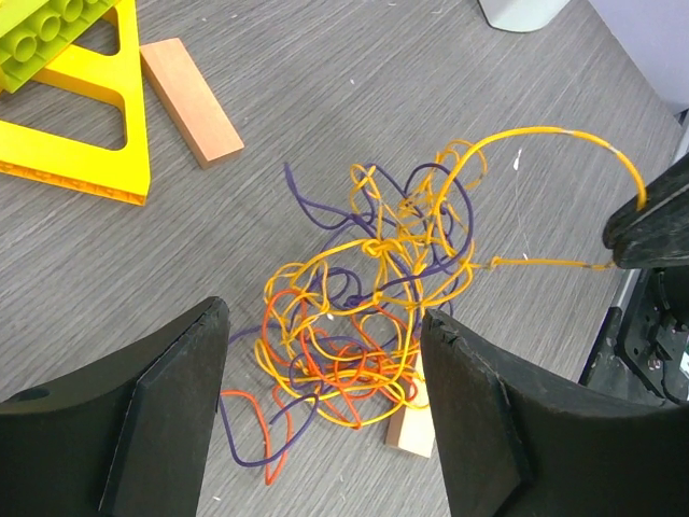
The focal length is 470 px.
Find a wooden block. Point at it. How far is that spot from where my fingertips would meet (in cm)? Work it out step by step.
Where the fingertips would meet: pixel (322, 317), depth ≈ 14.9 cm
Wooden block: pixel (169, 67), depth ≈ 26.3 cm
Forward = object depth - fingertip depth = 26.3 - 14.9 = 11.4 cm
Right of the fingertips ≈ -9.0 cm
Down from the fingertips ≈ -12.8 cm
Straight-line distance = √(forward² + right² + down²) = √(11.4² + (-9.0)² + (-12.8)²) = 19.4 cm
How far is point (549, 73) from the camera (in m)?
0.46
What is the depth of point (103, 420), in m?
0.07
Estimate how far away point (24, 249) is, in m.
0.22
